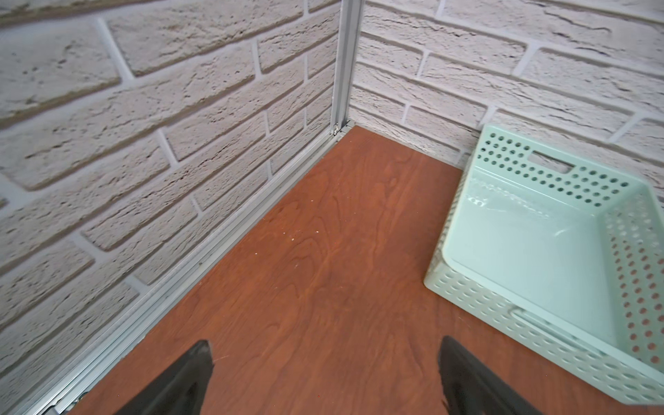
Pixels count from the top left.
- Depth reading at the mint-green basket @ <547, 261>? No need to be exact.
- Approx. 36 centimetres.
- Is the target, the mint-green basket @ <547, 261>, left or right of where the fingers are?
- Right.
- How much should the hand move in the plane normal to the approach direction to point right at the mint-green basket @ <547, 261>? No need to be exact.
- Right: 34 centimetres; down: 14 centimetres.
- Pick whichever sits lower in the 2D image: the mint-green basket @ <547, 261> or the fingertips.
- The fingertips.
